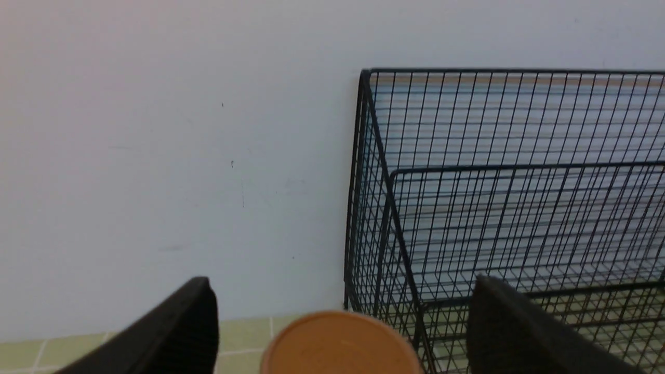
[INFO] estimated depth of the spot at [381, 58] (cm): 34.6
[INFO] the spot at [208, 52] to the spot at [256, 219] dist (cm): 13.9
[INFO] the spot at [218, 80] camera distance (cm): 33.2
[INFO] the spot at [208, 52]/the spot at [565, 137] farther from lens: spot at [565, 137]
[INFO] farther target (the spot at [563, 171], the spot at [64, 149]): spot at [563, 171]
[INFO] depth to the spot at [256, 219] (cm): 39.2
[INFO] true distance the spot at [64, 149] to the spot at [381, 58] (cm): 23.6
